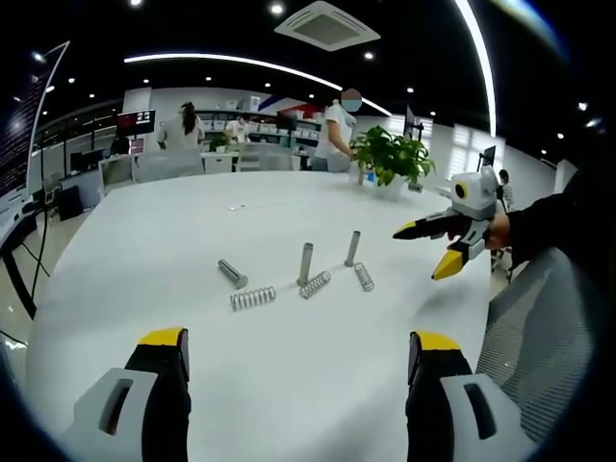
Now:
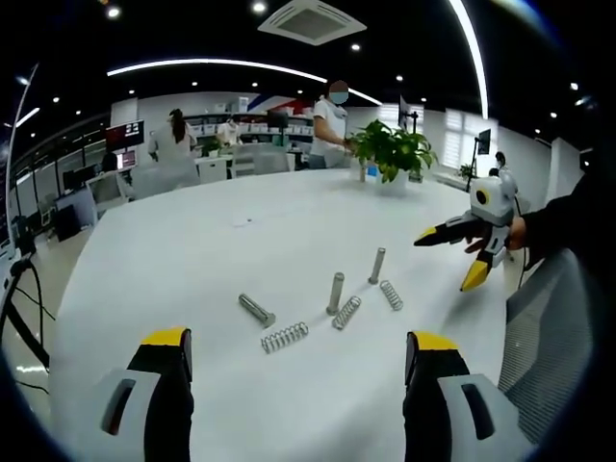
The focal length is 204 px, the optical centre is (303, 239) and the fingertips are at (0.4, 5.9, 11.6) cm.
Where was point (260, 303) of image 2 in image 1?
[235, 267]
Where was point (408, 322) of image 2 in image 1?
[378, 303]
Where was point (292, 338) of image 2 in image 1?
[259, 300]
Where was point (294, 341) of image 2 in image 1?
[260, 303]
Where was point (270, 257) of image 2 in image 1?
[255, 236]
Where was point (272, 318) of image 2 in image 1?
[244, 280]
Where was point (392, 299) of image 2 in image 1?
[363, 279]
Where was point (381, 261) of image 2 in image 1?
[356, 243]
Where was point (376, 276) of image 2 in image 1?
[352, 259]
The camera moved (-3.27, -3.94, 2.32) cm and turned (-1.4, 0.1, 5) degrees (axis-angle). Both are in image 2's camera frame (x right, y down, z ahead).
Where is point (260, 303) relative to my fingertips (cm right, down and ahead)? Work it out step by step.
Match in image 1: (235, 267)
Lens distortion: small
Without the rotation = (235, 267) rotated by (1.4, -0.1, -5) degrees = (237, 268)
Shift in y = 268 - 303 = -35 px
Pixels from centre = 268 - 239 = 29 px
Depth = (focal length · move down - pixels from centre · move ahead) / shift = (204 · (-3.94) - 29 · 2.32) / (-35) = (-803.76 - 67.28) / (-35) = -871.04 / (-35) = 24.9 cm
Right of the camera ≈ -5.4 cm
Down from the camera ≈ 8.3 cm
Offset = (right, down, depth) - fingertips = (-5.4, 8.3, 24.9) - (0.4, 5.9, 11.6) = (-5.8, 2.4, 13.3) cm
Is that point where the fingertips would close? no
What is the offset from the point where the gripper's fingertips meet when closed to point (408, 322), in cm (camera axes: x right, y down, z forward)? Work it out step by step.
Match in image 1: (378, 303)
Lens distortion: too large to triangulate
Estimated depth ≈ 22.2 cm
Right of the camera ≈ 13.6 cm
Down from the camera ≈ 10.8 cm
Offset = (right, down, depth) - fingertips = (13.6, 10.8, 22.2) - (0.4, 5.9, 11.6) = (13.2, 4.9, 10.6) cm
Is that point where the fingertips would close? no
